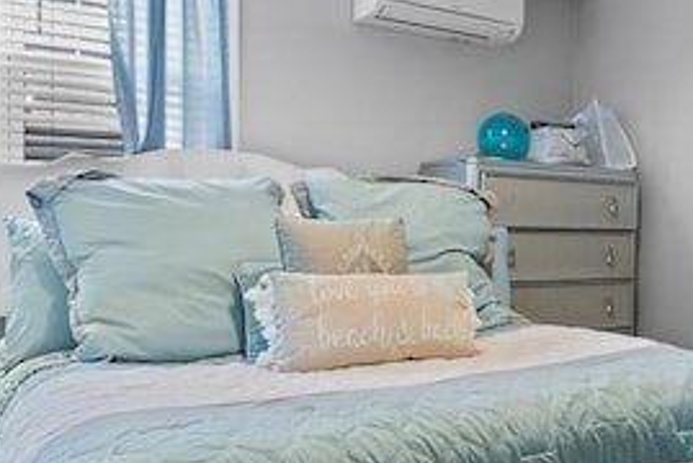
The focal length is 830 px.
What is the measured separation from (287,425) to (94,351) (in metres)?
0.82

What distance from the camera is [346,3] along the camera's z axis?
11.2ft

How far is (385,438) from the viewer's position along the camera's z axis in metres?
1.33

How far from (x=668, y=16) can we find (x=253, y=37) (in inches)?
69.3

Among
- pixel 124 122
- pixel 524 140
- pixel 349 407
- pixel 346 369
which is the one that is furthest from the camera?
pixel 524 140

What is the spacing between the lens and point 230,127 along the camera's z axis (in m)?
3.16

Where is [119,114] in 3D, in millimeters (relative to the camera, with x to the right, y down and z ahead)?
(-726, -394, 2981)

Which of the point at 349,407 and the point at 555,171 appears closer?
the point at 349,407

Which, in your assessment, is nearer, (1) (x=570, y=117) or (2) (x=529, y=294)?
(2) (x=529, y=294)

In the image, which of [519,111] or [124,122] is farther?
[519,111]

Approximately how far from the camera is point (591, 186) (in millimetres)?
3424

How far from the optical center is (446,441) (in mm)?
1348

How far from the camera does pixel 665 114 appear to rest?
3461 millimetres

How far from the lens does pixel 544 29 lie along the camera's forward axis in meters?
3.89

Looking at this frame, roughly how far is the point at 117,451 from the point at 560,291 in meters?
2.41

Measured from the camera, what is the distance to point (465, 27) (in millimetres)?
3465

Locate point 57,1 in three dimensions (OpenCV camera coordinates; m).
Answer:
(-0.92, -0.77, 3.00)

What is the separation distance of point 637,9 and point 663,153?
691mm

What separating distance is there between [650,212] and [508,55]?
0.98 meters

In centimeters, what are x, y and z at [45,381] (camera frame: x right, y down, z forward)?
(-60, 31, 189)

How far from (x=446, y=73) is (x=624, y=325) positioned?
137cm

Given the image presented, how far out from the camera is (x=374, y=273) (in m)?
2.21

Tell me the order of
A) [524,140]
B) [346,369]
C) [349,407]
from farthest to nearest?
[524,140], [346,369], [349,407]
